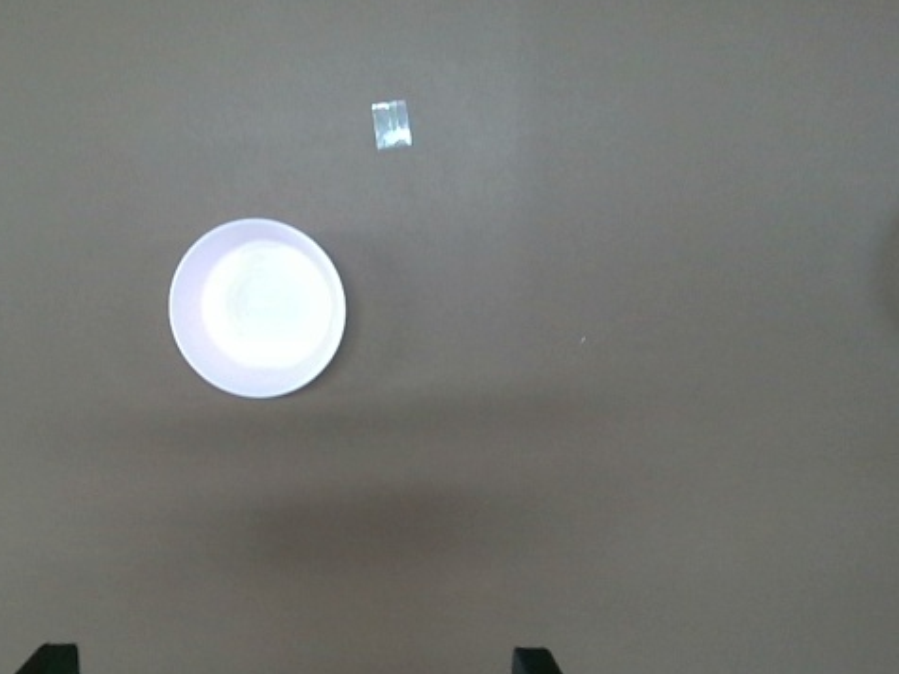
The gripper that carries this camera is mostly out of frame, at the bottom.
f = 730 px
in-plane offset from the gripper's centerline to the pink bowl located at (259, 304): Left: 5cm, up: 9cm
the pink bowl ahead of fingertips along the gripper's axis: 38cm
